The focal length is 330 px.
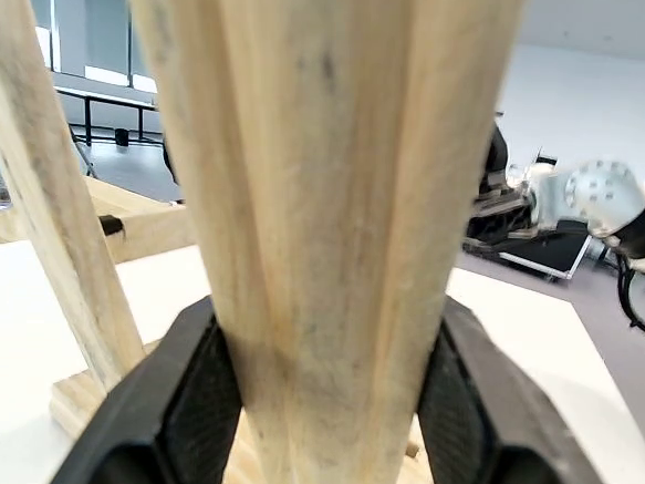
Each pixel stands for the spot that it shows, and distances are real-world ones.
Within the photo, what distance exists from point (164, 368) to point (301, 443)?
0.041 meters

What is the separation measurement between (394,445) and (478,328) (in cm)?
3.9

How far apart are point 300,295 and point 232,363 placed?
0.029 m

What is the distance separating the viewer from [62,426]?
0.691 ft

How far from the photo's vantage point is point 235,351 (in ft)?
0.232

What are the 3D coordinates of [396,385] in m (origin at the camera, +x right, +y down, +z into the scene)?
(0.016, 0.031, 0.070)

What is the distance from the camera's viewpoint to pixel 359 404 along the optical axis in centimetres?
7.2

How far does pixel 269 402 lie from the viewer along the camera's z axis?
0.076 m

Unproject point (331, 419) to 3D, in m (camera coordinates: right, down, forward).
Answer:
(0.002, 0.040, 0.074)

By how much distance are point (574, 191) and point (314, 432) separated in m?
0.326

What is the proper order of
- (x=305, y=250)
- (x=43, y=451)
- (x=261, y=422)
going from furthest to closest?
(x=43, y=451), (x=261, y=422), (x=305, y=250)

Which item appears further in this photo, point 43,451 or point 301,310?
point 43,451

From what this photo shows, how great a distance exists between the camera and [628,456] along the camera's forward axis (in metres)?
0.296

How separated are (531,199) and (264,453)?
327 mm

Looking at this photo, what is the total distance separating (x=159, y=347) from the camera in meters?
0.064

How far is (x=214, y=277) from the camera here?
63mm

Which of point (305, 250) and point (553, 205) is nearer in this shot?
point (305, 250)

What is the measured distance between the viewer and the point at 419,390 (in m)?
0.074

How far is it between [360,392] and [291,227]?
0.040m

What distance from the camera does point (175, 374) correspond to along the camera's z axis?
0.058m

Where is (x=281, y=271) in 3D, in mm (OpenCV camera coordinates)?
(-7, 5, 58)

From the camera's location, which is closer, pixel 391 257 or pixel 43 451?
pixel 391 257

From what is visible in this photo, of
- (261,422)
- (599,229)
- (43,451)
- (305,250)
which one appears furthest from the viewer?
(599,229)
